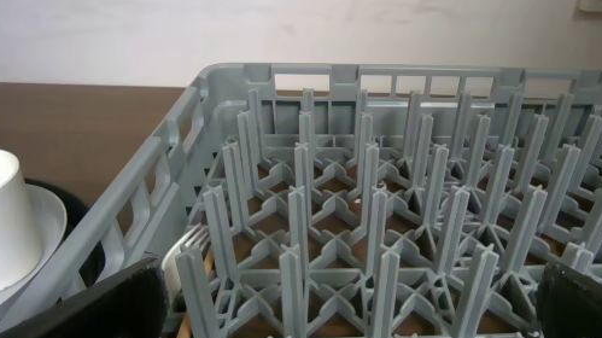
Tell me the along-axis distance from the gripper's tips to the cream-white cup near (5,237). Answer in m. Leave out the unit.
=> 0.124
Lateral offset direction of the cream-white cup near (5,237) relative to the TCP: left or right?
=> left
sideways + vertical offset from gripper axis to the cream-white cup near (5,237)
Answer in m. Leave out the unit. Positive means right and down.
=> [-0.221, 0.089]
